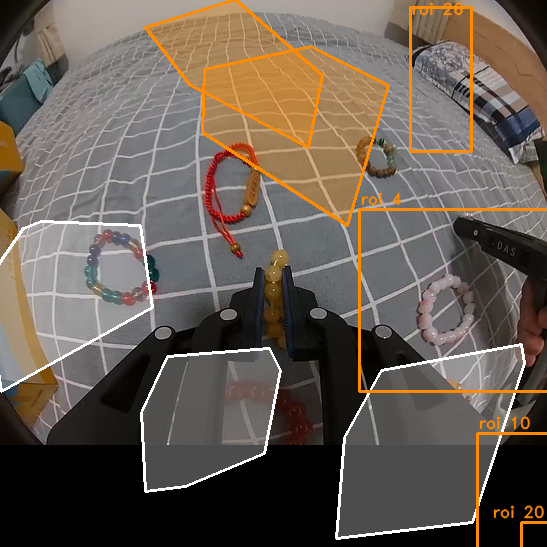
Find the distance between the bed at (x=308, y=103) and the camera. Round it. 24cm.
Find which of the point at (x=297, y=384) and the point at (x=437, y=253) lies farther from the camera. The point at (x=437, y=253).
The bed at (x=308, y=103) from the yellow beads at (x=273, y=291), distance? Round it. 24cm.
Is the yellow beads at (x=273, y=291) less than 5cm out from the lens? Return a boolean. False
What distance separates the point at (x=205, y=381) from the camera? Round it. 4cm.
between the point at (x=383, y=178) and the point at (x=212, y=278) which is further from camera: The point at (x=383, y=178).
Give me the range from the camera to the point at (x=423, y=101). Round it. 35cm.
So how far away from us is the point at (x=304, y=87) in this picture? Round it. 28cm.
